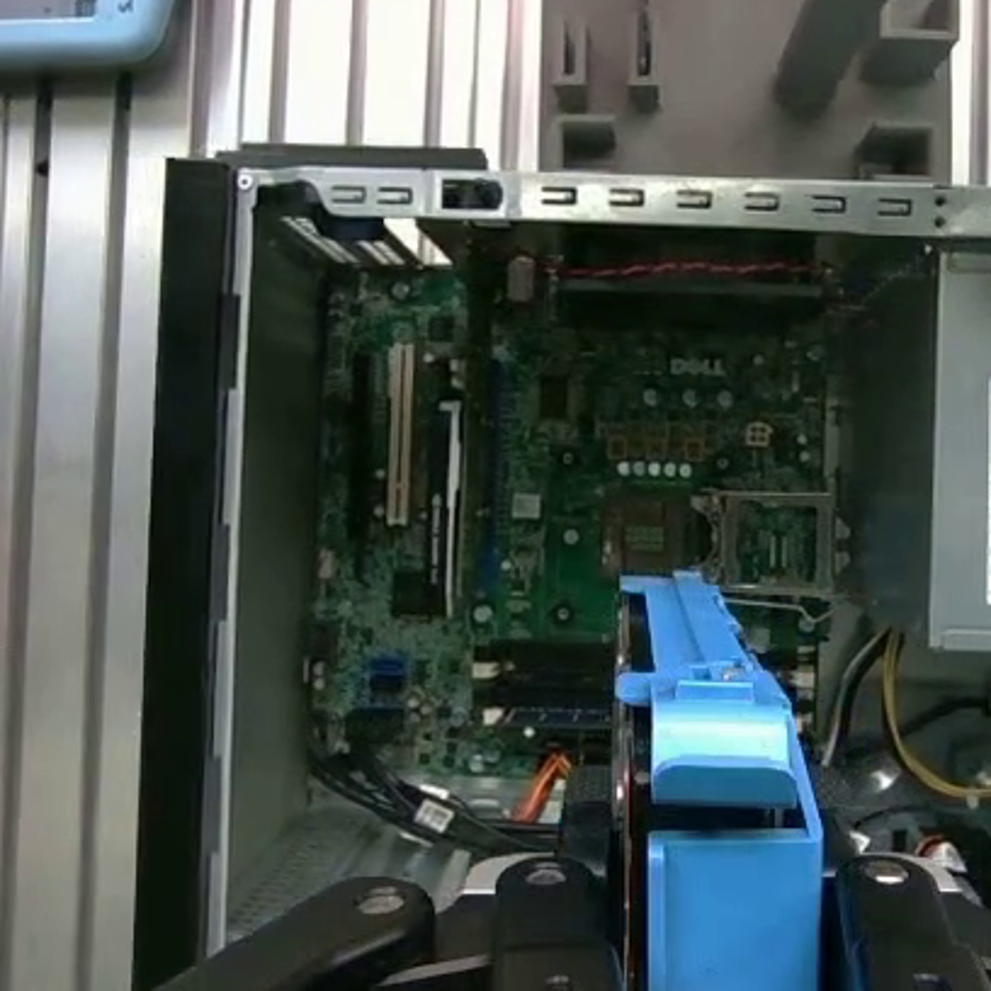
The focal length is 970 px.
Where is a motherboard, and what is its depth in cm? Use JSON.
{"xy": [530, 448], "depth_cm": 46.7}
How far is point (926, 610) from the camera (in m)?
0.329
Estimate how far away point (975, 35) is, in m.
0.496
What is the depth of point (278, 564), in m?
0.404
